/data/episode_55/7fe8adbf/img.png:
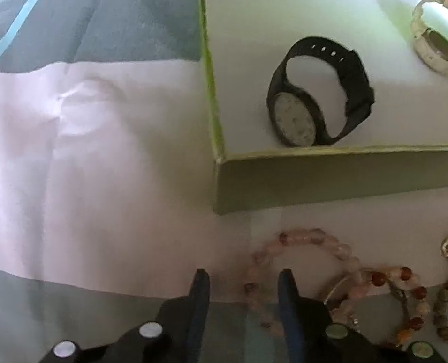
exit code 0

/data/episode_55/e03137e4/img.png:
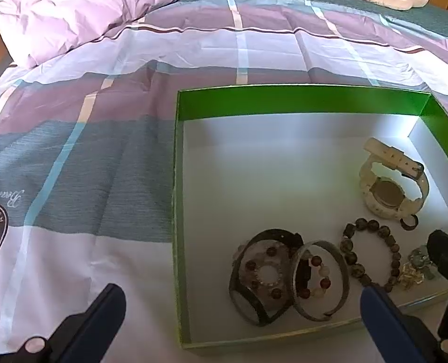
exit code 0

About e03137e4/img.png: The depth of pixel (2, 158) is 30.1 cm.
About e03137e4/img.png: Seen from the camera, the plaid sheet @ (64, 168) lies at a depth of 28.5 cm.
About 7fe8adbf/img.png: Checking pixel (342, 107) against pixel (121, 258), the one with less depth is pixel (121, 258).
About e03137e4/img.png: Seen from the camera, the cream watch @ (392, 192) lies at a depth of 23.4 cm.
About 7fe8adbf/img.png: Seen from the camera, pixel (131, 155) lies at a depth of 14.0 cm.
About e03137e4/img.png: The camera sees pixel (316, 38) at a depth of 46.9 cm.
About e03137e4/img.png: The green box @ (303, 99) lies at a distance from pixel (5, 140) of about 38.8 cm.
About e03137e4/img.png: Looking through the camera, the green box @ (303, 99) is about 25.6 cm away.
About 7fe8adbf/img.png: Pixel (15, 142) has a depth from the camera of 13.9 cm.
